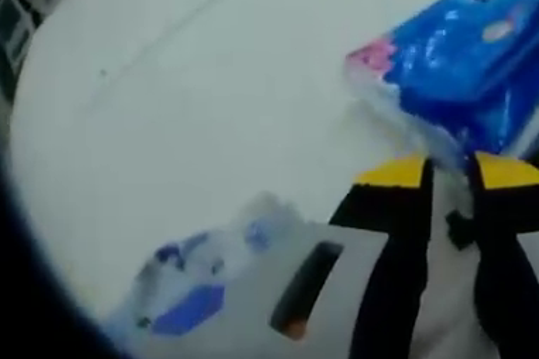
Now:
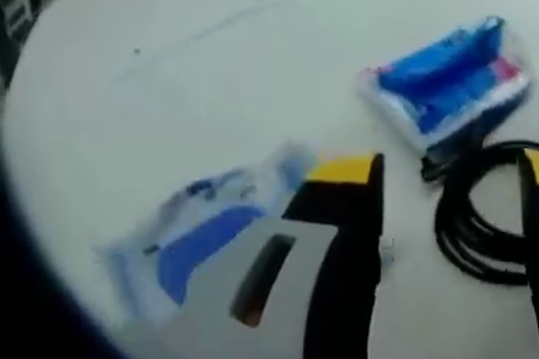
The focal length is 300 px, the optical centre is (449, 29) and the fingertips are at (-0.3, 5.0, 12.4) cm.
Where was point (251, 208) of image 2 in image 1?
[225, 287]
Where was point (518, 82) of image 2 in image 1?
out of view
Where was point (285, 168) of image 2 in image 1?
[254, 235]
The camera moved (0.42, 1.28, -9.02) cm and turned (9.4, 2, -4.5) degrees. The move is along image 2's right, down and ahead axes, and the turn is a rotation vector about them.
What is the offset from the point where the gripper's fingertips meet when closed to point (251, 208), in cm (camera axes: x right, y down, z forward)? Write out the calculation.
Match in image 1: (225, 287)
Lens distortion: too large to triangulate
Depth ≈ 13.7 cm
Right of the camera ≈ -12.8 cm
Down from the camera ≈ 11.6 cm
Offset = (right, down, depth) - fingertips = (-12.8, 11.6, 13.7) - (-0.3, 5.0, 12.4) = (-12.5, 6.6, 1.3) cm
Between the fingers? no
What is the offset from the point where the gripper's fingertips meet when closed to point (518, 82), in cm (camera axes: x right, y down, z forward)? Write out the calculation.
Match in image 1: out of view, so can't triangulate
Depth ≈ 26.9 cm
Right of the camera ≈ 6.4 cm
Down from the camera ≈ 4.9 cm
Offset = (right, down, depth) - fingertips = (6.4, 4.9, 26.9) - (-0.3, 5.0, 12.4) = (6.7, -0.1, 14.5) cm
Between the fingers? no
